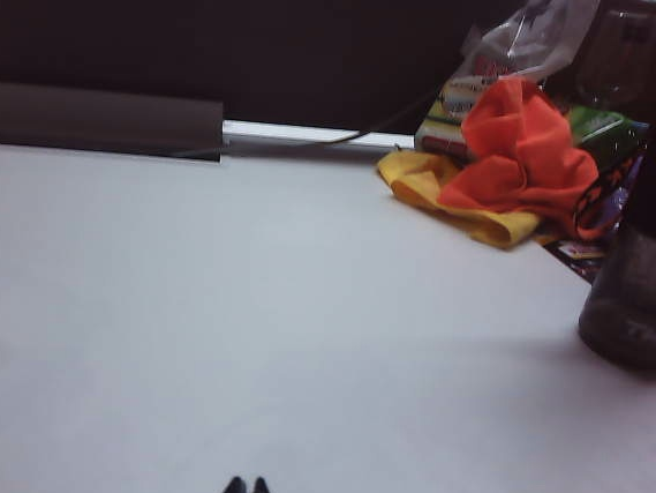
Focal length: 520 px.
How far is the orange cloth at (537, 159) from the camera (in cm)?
55.4
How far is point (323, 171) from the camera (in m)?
0.69
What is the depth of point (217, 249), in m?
0.48
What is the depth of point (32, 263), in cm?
42.5
